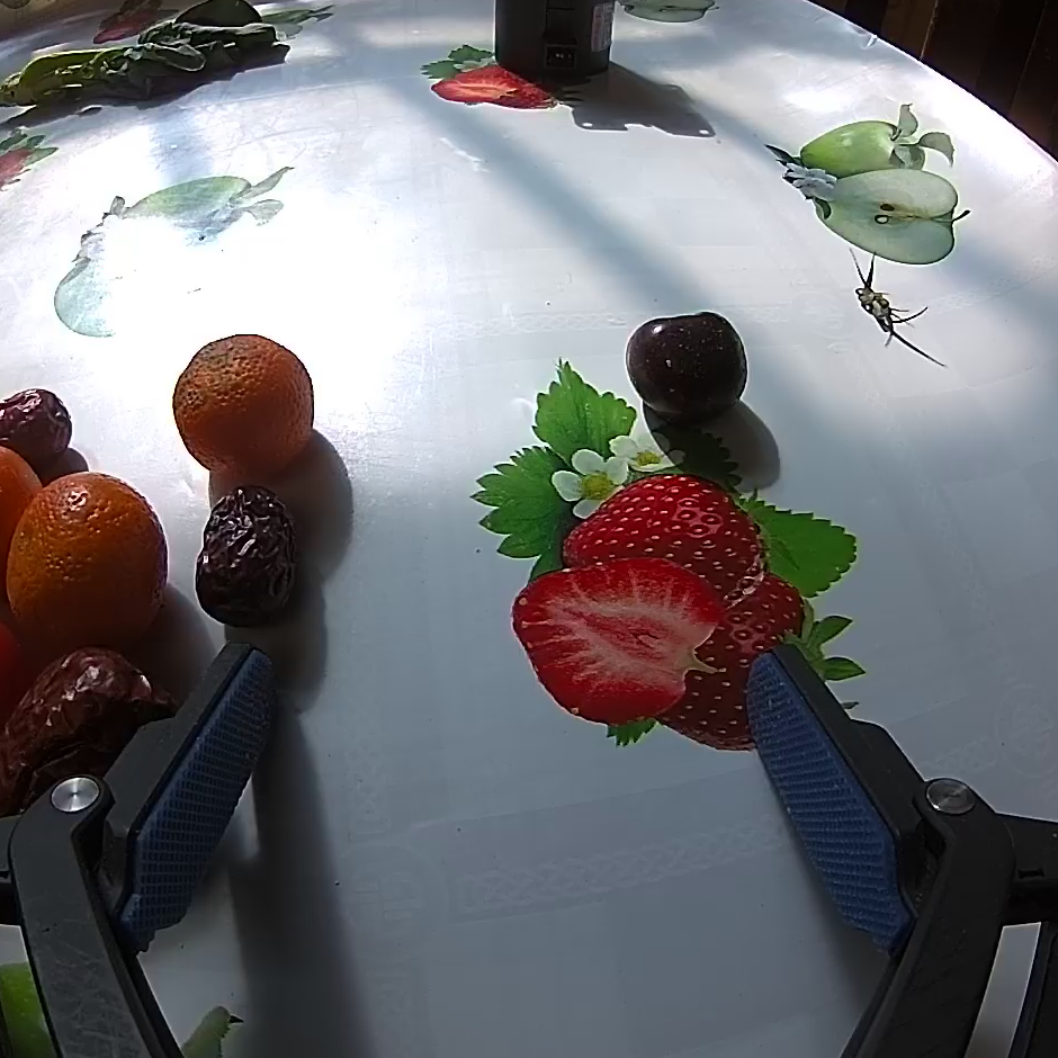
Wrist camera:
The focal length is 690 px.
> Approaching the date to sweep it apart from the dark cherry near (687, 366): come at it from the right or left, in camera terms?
Right
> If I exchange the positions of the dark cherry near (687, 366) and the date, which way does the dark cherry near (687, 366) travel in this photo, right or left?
Left
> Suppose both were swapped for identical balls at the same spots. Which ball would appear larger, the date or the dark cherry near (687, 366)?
The date
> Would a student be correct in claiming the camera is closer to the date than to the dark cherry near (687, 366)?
Yes
